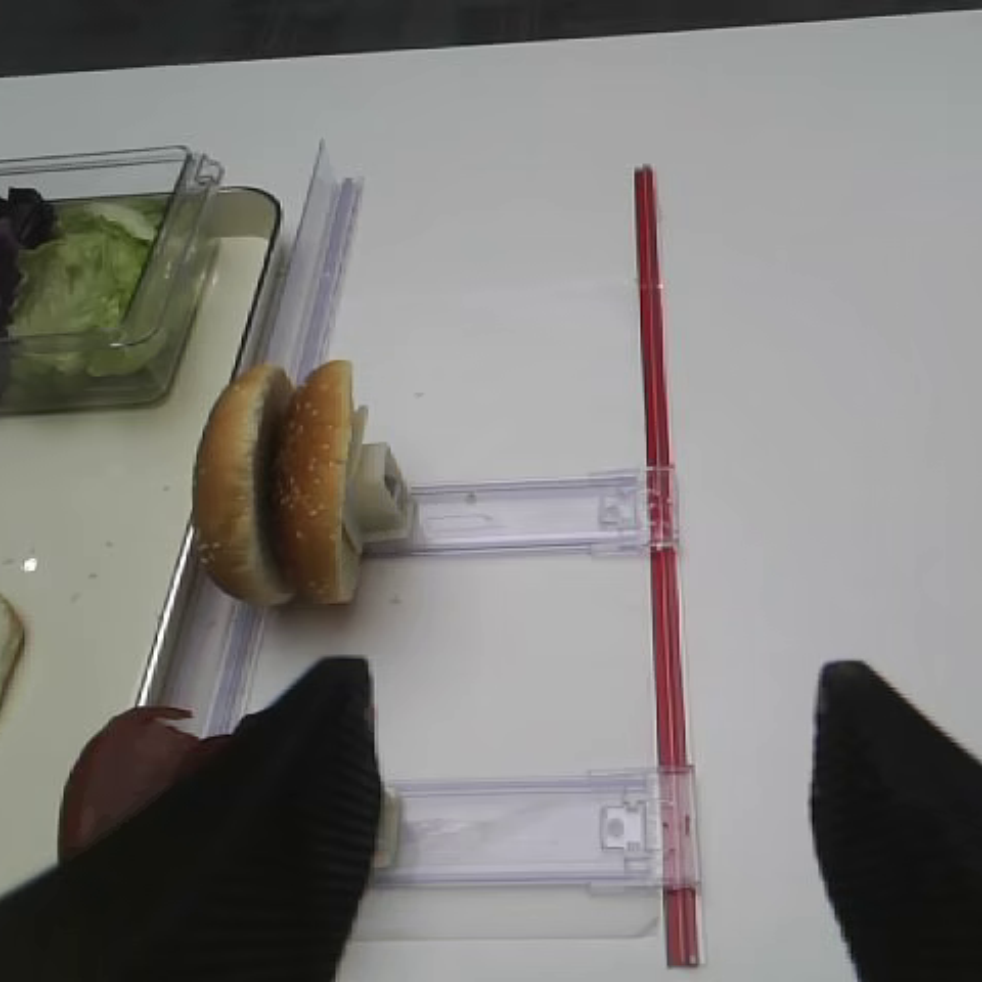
the tray at [62, 512] L/R ... left
